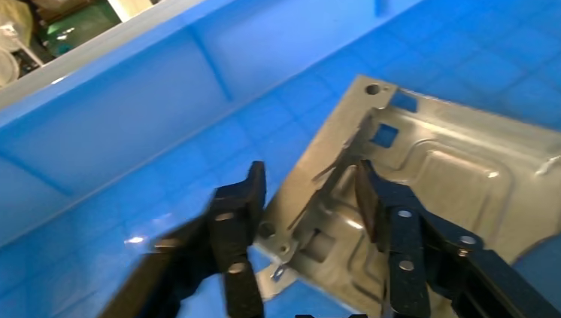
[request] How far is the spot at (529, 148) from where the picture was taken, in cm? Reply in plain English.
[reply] The camera sees the spot at (529, 148) at a depth of 16.9 cm.
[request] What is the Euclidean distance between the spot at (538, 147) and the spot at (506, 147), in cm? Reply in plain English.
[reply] The Euclidean distance from the spot at (538, 147) to the spot at (506, 147) measures 1.4 cm.
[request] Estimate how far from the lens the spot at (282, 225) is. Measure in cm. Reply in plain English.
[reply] The scene depth at the spot at (282, 225) is 15.7 cm.
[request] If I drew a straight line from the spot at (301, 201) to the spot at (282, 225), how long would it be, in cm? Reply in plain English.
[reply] Measured point to point, the spot at (301, 201) and the spot at (282, 225) are 1.5 cm apart.
